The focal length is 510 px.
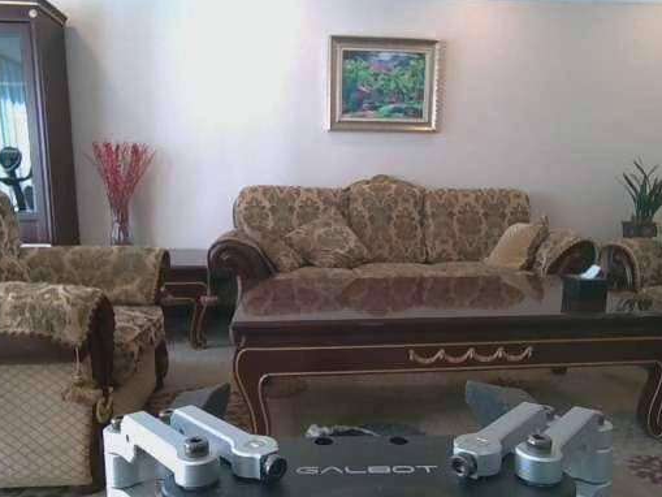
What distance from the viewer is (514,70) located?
3830mm

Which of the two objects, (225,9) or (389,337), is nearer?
(389,337)

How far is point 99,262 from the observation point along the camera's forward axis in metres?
2.261

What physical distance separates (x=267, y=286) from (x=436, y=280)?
0.822 m

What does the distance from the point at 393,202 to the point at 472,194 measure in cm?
56.5

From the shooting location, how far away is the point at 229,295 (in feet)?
11.185

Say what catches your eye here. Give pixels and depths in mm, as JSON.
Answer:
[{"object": "table", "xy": [453, 335], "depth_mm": 1802}]

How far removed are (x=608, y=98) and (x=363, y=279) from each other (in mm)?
2690

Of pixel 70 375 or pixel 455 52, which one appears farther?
pixel 455 52

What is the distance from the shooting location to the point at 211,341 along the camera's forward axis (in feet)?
10.343

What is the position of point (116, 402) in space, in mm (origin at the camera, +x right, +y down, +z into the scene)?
(-732, 527, 1709)

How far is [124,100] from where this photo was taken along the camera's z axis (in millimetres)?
3573

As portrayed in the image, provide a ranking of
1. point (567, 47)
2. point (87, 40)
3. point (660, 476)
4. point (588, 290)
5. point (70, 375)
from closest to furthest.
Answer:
point (70, 375) → point (660, 476) → point (588, 290) → point (87, 40) → point (567, 47)

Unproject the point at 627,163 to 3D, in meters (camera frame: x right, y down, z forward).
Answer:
(2.279, -0.652, 3.990)

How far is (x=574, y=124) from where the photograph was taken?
154.26 inches

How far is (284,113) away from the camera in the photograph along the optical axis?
3694 mm

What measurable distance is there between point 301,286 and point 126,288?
0.763m

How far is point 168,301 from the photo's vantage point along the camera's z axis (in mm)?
2892
